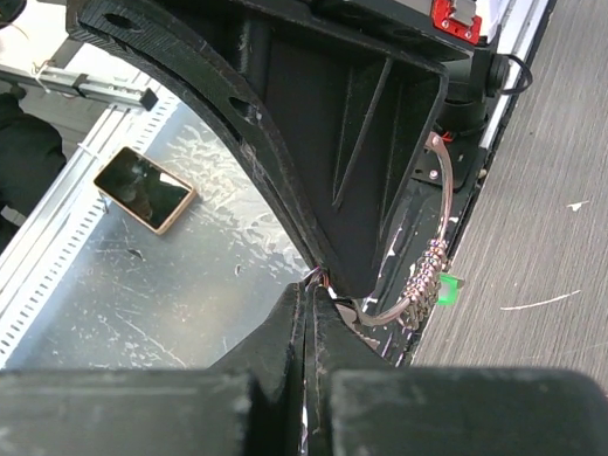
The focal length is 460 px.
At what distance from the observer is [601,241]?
1.531 ft

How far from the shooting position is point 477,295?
476mm

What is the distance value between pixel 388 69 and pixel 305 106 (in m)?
0.03

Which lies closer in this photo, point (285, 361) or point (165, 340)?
point (285, 361)

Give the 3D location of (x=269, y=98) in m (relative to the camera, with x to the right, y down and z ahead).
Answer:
(-0.009, -0.034, 0.122)

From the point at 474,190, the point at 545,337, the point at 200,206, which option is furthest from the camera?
the point at 200,206

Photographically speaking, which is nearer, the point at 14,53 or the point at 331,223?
the point at 331,223

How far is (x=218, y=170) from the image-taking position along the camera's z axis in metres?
0.64

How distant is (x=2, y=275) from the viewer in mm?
667

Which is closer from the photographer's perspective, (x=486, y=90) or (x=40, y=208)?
(x=486, y=90)

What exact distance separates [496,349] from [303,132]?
0.40m

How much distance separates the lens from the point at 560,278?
46.1 centimetres

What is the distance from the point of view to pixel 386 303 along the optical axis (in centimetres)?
49.8

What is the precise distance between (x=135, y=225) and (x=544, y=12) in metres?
0.63

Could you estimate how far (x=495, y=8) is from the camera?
0.43m

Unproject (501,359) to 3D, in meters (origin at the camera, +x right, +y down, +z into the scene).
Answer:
(0.194, 0.130, 0.443)

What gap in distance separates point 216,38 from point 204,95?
20 millimetres

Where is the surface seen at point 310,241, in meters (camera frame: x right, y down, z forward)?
(0.002, 0.004, 0.145)

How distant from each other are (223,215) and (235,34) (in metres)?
0.50

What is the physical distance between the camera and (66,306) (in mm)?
613

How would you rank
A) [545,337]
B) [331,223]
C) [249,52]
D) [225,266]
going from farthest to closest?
[225,266]
[545,337]
[331,223]
[249,52]

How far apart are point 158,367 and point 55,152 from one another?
45.2 centimetres

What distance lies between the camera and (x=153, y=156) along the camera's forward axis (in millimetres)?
687
